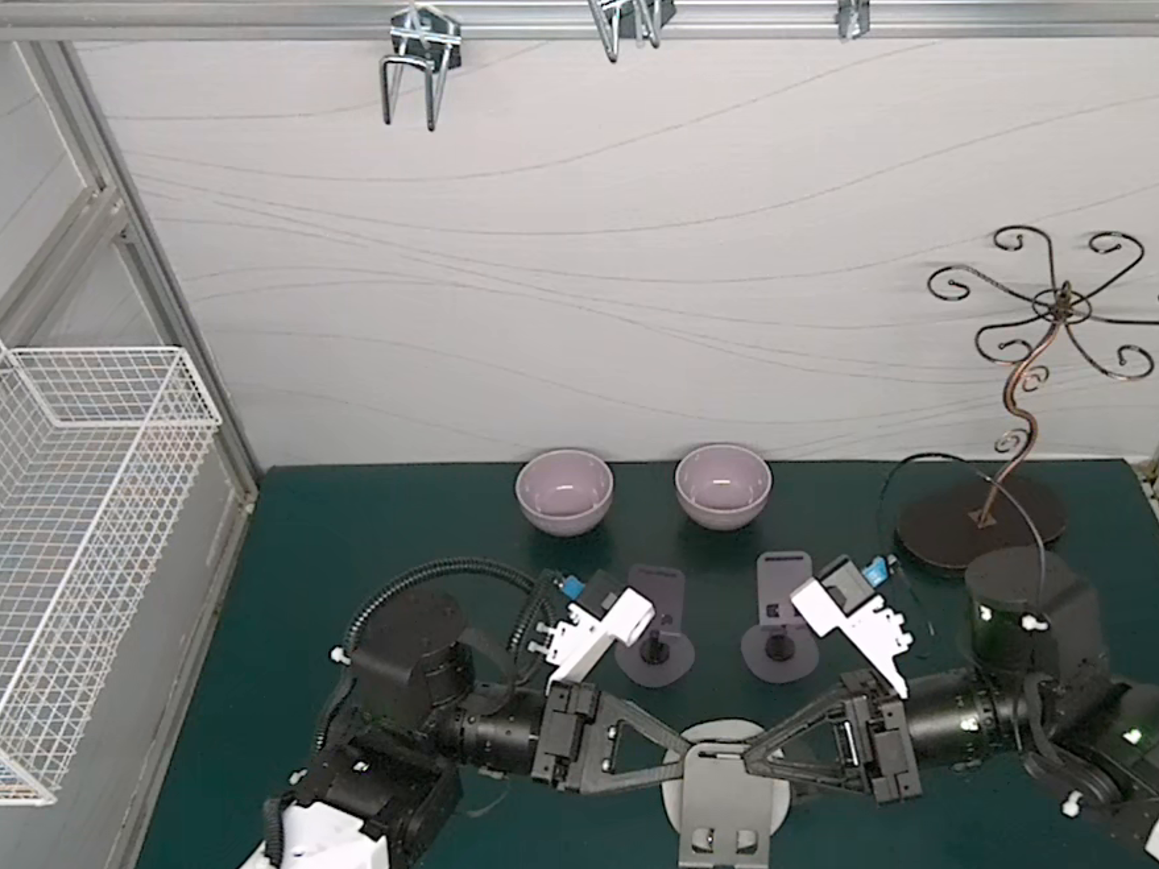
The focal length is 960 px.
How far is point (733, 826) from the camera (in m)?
0.63
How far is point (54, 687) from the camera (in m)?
0.61
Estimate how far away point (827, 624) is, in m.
0.60
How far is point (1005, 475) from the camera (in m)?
1.11
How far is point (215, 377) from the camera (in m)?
1.13
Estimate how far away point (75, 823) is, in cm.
91.1
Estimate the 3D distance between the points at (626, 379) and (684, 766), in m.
0.65
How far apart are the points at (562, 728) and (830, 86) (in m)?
0.66
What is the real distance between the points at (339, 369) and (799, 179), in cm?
56.8
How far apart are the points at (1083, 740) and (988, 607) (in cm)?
9.0
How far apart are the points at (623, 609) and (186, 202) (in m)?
0.69
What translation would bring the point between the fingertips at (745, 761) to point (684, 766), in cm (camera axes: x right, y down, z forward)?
-3.9, 0.3, -0.4
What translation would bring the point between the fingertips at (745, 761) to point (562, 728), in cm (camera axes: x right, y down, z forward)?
-11.6, -2.5, -2.4
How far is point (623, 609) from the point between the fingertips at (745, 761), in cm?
12.9
